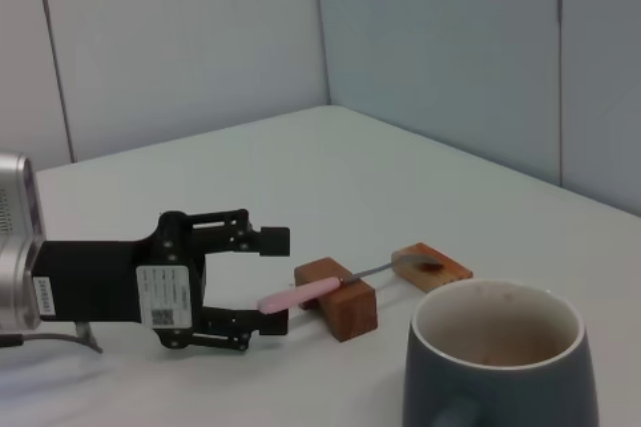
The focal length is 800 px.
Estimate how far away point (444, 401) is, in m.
0.350
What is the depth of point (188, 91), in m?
0.999
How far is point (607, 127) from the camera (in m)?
0.683
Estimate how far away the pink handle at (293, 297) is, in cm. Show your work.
Physical size: about 5.8 cm
Endpoints: (258, 309), (339, 282)
Apparent size = sqrt((339 - 258)^2 + (309 - 282)^2) = 85 px
Depth = focal length * physical size / apparent size = 800 * 5.8 / 85 = 54.6 cm
